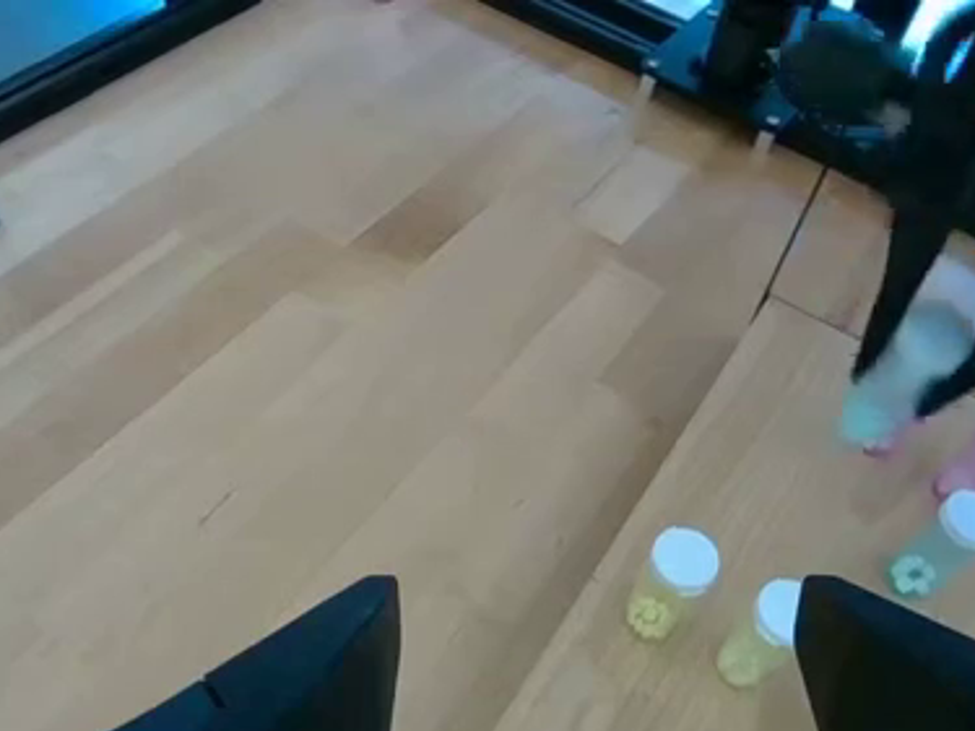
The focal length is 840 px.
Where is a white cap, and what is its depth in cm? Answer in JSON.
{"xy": [685, 550], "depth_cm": 33.3}
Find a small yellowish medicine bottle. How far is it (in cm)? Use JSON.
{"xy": [755, 651], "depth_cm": 34.2}
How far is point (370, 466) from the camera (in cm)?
46.3
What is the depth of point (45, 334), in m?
0.49
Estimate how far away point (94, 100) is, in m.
0.61
